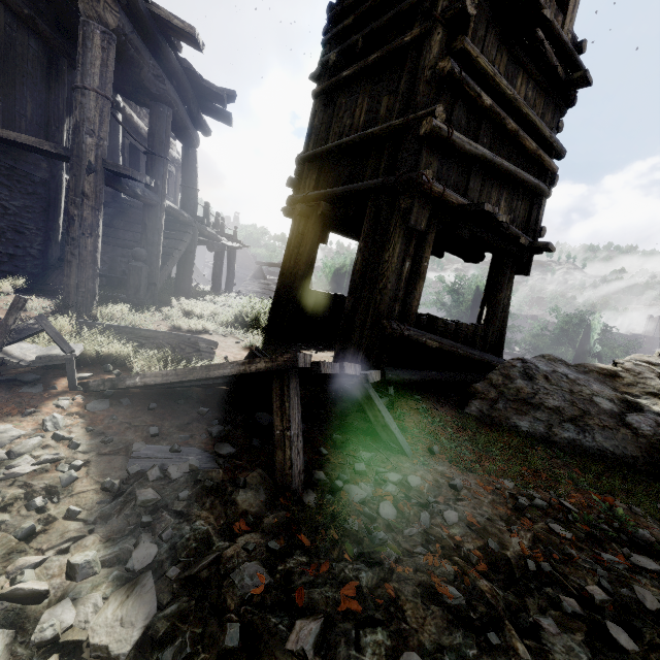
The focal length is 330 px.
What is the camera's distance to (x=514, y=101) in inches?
204

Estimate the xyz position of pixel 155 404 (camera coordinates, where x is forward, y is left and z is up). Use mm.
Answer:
(2727, 1444, -618)

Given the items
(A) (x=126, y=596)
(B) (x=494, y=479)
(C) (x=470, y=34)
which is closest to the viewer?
(A) (x=126, y=596)

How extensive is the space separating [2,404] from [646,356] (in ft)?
27.6

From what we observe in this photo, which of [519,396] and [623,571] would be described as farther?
[519,396]

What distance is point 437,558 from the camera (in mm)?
1819

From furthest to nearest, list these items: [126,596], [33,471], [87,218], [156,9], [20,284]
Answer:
[20,284] > [156,9] > [87,218] > [33,471] > [126,596]

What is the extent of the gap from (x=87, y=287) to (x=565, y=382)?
23.3ft

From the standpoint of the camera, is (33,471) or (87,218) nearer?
(33,471)

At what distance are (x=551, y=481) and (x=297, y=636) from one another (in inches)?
107

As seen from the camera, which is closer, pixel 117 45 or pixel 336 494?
pixel 336 494

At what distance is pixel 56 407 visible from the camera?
99.2 inches

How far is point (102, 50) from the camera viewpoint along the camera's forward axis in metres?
4.71

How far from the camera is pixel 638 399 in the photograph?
444 cm

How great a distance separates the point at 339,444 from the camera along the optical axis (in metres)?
2.84

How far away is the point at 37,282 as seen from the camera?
686 cm

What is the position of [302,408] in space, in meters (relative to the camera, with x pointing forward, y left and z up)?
(3.47, 0.29, -0.83)

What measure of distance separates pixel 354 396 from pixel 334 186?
4.19 m

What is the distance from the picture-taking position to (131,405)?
277cm

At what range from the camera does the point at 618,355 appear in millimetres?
31406

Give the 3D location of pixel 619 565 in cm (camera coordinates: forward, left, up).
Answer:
(202, -177, -144)

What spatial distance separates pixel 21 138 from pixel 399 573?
277 inches

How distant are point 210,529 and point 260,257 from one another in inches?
2514
